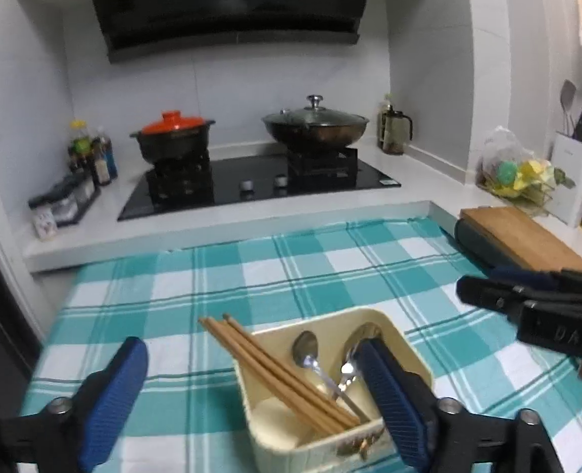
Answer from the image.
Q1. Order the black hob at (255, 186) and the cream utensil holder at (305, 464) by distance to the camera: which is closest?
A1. The cream utensil holder.

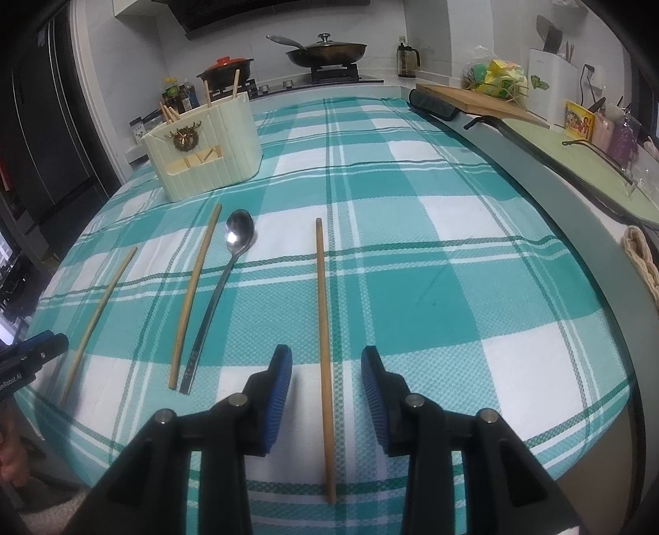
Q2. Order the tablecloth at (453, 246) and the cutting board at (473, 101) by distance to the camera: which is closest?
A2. The tablecloth.

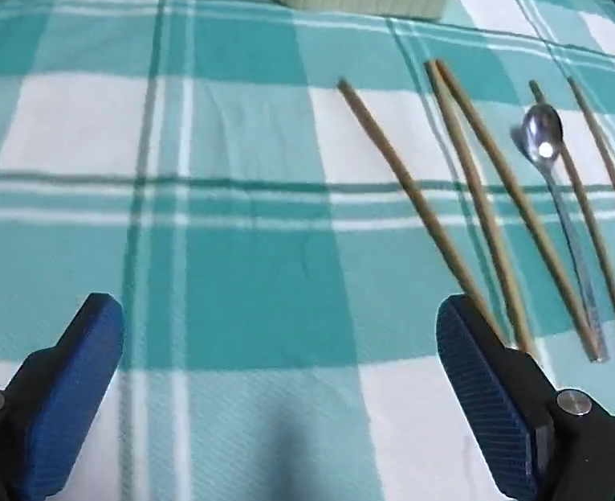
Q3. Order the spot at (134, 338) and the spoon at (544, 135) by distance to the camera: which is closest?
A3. The spot at (134, 338).

